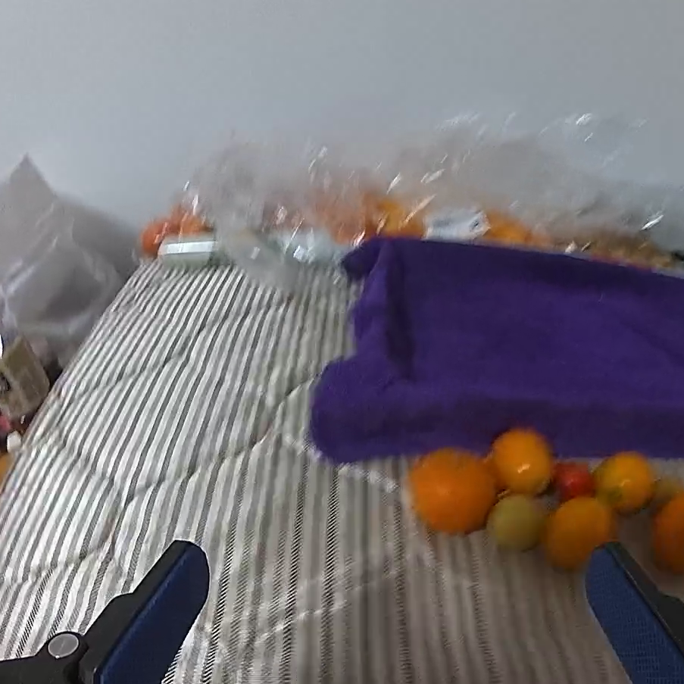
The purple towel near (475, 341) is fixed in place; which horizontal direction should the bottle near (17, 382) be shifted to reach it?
Right.
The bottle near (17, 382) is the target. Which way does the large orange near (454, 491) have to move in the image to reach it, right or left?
Left.
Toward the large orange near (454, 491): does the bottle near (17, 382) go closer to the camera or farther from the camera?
Closer.
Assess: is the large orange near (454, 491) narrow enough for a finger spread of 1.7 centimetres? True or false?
False.
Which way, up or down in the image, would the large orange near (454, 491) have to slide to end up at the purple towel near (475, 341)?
Up.
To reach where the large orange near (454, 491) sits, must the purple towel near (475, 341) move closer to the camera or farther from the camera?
Closer.
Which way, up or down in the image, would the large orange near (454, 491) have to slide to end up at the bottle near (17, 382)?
Up.
